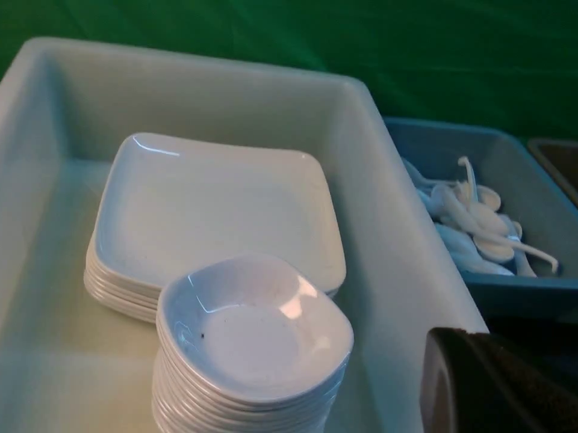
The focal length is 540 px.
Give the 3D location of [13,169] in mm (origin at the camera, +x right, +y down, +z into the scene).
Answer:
(-248, -43, 481)

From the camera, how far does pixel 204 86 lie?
0.64m

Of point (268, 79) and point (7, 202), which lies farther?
point (268, 79)

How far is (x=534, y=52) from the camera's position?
71.1 cm

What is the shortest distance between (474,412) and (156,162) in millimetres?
577

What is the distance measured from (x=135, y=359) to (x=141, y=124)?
0.999 ft

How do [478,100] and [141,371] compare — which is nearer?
[141,371]

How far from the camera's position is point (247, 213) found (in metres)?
0.58

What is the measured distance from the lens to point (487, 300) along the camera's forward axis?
0.56 metres

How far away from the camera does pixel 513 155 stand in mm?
755

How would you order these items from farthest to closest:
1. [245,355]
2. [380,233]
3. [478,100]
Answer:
[478,100] → [380,233] → [245,355]

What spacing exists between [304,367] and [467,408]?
0.31m

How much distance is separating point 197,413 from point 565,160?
2.180ft

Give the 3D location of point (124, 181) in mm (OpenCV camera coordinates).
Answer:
(-178, -37, 580)

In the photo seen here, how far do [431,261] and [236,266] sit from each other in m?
0.16

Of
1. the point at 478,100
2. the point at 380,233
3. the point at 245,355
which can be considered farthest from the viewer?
the point at 478,100

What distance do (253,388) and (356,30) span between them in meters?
0.48

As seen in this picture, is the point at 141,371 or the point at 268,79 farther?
the point at 268,79

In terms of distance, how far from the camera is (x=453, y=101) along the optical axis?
746 millimetres

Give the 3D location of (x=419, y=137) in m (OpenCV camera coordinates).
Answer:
(0.175, -0.107, 0.743)

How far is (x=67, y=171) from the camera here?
2.162ft

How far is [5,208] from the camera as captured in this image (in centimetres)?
46.7

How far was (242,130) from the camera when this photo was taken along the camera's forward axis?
0.68 meters
